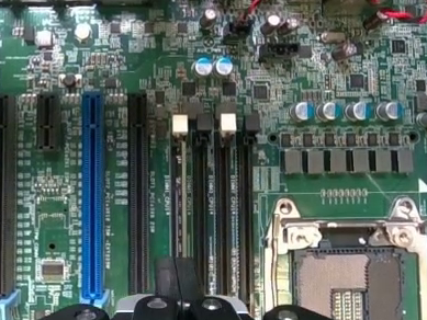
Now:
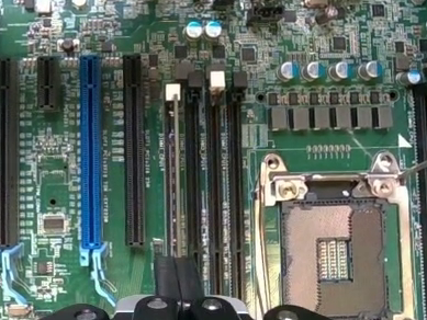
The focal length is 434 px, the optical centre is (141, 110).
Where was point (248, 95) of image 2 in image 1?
[260, 136]
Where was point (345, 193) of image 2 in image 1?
[361, 241]
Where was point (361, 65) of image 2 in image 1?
[380, 104]
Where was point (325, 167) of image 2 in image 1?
[340, 212]
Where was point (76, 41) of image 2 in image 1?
[78, 76]
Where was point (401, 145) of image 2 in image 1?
[421, 190]
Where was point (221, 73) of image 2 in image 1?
[232, 116]
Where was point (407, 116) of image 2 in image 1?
out of view
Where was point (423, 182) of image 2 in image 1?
out of view
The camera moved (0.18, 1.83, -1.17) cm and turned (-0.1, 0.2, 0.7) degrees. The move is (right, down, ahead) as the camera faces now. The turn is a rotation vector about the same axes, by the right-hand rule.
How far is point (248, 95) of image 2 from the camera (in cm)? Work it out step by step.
Match in image 1: (260, 136)
Lens distortion: small
With the camera's turn undone = (260, 136) rotated by (0.1, -0.2, -0.7) degrees = (259, 134)
Disparity in y = 134 - 95 = 39 px
Pixels from centre = 134 - 110 = 24 px
Depth = (focal length · move down - pixels from centre · move ahead) / disparity = (434 · 1.83 - 24 · (-1.17)) / 39 = (794.22 - (-28.08)) / 39 = 822.3 / 39 = 21.1 cm
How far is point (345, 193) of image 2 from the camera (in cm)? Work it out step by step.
Match in image 1: (361, 241)
Lens distortion: small
With the camera's turn undone = (361, 241) rotated by (0.1, -0.2, -0.7) degrees = (361, 237)
Disparity in y = 237 - 193 = 44 px
Pixels from centre = 237 - 110 = 127 px
Depth = (focal length · move down - pixels from centre · move ahead) / disparity = (434 · 1.83 - 127 · (-1.17)) / 44 = (794.22 - (-148.59)) / 44 = 942.81 / 44 = 21.4 cm
